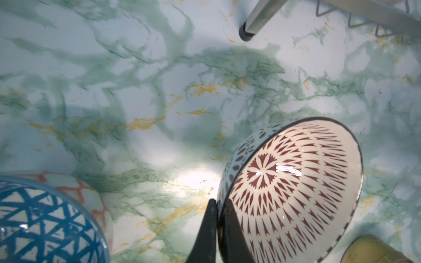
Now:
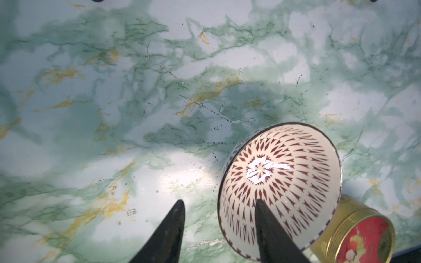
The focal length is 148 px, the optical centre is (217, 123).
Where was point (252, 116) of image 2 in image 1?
hidden
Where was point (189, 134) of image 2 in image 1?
hidden
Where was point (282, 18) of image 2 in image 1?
[361, 81]
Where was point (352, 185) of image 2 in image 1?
[381, 228]
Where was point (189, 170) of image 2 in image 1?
hidden
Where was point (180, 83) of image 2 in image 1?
[281, 115]
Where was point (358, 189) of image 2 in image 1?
[385, 233]
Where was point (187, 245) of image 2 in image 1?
hidden
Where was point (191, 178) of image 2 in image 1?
hidden
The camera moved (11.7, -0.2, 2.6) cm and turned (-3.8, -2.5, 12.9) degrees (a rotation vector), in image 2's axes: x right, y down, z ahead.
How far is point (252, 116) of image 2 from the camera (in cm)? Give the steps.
Match in image 1: hidden, so can't triangulate
Depth ≈ 16.9 cm
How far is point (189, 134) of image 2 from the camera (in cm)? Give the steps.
Match in image 1: hidden, so can't triangulate
Depth ≈ 15.6 cm
